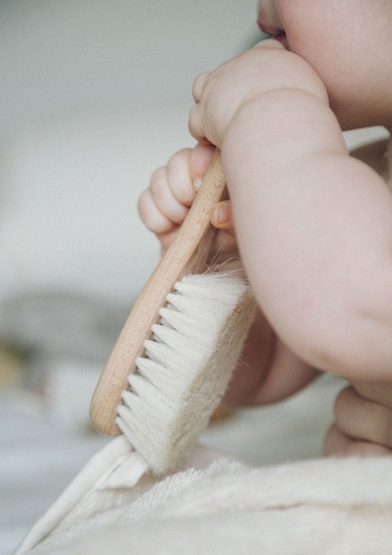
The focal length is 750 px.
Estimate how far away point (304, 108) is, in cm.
26.1
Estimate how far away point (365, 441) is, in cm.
38.1
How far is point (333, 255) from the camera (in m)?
0.23
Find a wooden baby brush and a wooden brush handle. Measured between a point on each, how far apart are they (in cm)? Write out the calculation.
Wooden baby brush: at (176, 344), depth ~ 30.3 cm
Wooden brush handle: at (154, 297), depth ~ 30.7 cm
Gap in the image plane ~ 2.1 cm
Depth gap = 30.7 - 30.3 = 0.4 cm
Straight-line distance = sqrt(gap in the image plane**2 + depth gap**2) = sqrt(2.1**2 + 0.4**2) = 2.1 cm
